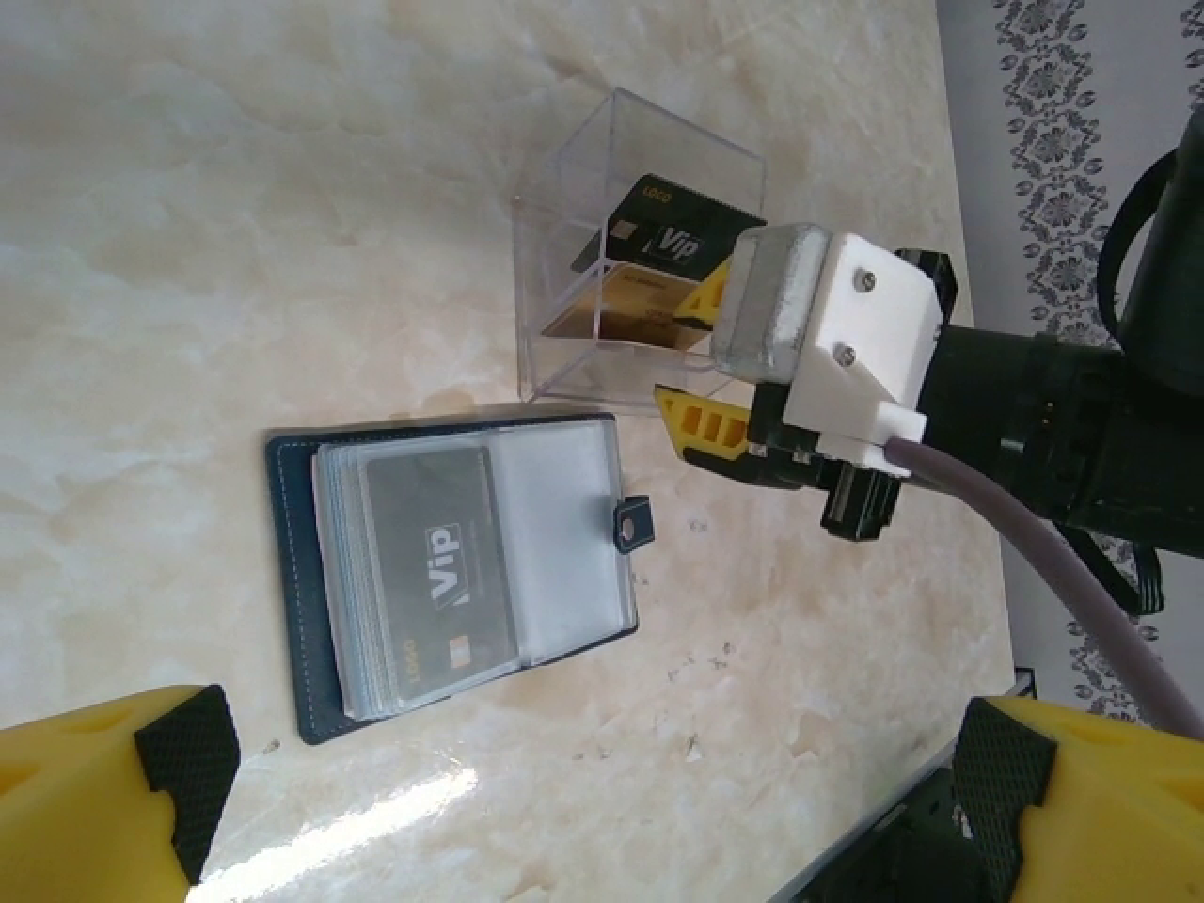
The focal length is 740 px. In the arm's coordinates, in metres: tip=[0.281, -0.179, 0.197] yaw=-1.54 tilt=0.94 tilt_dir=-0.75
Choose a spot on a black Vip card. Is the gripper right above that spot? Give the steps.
Black Vip card: pixel (666, 226)
Going straight down, the gripper lands at: (177, 636)
Gap right in the picture ≈ 0.162 m
Gap up in the picture ≈ 0.169 m
Picture right, in the arm's axes = (cos(yaw), sin(yaw)) = (cos(-1.54), sin(-1.54)) = (0.031, -1.000)
Picture up, in the arm's axes = (-sin(yaw), cos(yaw)) = (1.000, 0.031)
Move = gap right × picture right + gap up × picture up = 0.162 × (0.031, -1.000) + 0.169 × (1.000, 0.031) = (0.174, -0.157) m
Target = tip + move = (0.281, -0.179) + (0.174, -0.157) = (0.455, -0.336) m
Distance to move = √(0.174² + (-0.157)²) = 0.234 m
Lined up (within 0.02 m)? 0.234 ≥ 0.02, so no
